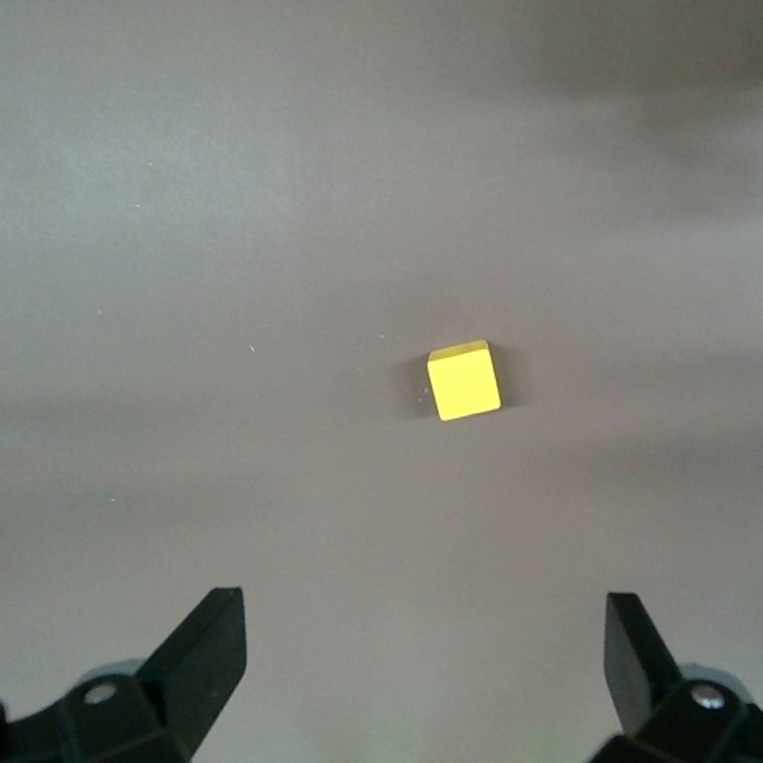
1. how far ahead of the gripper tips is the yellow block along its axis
Around 32.1cm forward.
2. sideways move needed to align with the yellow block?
0.6cm right to line up with the yellow block.
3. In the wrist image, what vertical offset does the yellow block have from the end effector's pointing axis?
3.2cm up relative to the gripper axis.
